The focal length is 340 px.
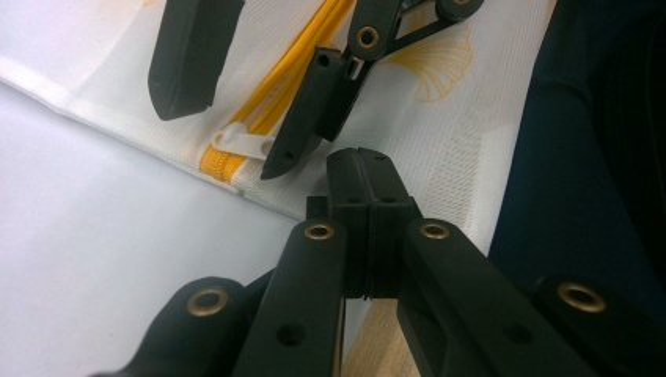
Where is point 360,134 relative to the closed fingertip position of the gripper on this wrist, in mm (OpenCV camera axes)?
(0, -26, 11)

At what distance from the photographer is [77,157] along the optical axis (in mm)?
122

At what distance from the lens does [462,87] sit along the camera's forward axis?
13.2 centimetres

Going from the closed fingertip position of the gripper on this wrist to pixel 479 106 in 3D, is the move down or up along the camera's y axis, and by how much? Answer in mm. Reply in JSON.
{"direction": "up", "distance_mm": 38}

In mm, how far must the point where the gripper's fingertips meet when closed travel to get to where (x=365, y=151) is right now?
20

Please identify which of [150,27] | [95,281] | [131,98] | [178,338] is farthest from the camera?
[150,27]

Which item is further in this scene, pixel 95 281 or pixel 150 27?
pixel 150 27

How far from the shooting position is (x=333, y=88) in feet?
0.322

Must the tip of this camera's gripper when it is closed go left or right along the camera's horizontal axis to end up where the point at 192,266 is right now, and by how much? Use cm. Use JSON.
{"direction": "left", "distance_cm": 5.3}

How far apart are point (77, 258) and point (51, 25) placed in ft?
0.393

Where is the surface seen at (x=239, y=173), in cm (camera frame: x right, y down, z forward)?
(-3.0, -0.5, 11.0)

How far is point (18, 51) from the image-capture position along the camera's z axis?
147 mm

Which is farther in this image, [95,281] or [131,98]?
[131,98]

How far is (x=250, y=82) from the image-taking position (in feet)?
0.441

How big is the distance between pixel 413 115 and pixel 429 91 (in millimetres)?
14

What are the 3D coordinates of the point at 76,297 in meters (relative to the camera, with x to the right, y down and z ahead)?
(-0.074, 0.032, 0.098)

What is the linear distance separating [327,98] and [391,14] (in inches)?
1.08

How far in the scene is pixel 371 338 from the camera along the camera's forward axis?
0.092 metres

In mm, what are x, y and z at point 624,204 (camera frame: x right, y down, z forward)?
(153, 9, 176)

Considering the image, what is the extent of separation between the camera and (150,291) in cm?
9.9

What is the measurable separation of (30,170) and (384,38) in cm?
12.9

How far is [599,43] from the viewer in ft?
0.727

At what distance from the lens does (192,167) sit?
0.116 meters

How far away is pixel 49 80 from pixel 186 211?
3.51 inches

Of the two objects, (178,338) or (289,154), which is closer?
(178,338)

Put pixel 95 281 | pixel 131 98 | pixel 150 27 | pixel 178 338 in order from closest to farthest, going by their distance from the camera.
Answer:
pixel 178 338
pixel 95 281
pixel 131 98
pixel 150 27
